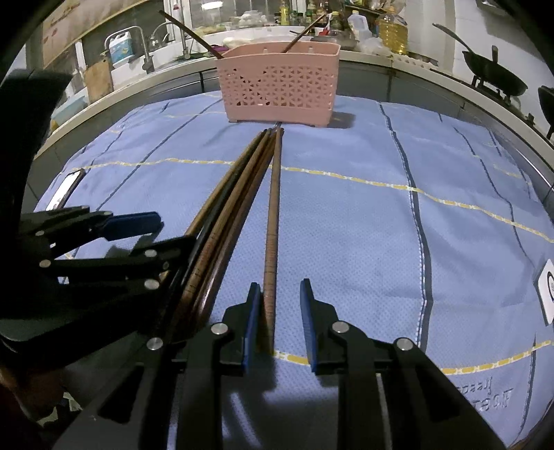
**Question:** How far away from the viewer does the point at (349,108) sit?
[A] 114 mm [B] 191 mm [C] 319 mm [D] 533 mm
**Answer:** C

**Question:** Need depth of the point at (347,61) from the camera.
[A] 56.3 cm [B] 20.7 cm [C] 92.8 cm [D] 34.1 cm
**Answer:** A

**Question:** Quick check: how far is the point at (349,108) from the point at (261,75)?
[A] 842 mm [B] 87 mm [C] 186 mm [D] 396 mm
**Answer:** C

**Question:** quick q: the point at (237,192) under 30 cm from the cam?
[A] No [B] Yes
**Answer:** B

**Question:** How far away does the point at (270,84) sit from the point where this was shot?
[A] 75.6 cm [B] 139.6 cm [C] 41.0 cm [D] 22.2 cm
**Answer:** D

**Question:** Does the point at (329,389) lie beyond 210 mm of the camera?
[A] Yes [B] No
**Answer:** B

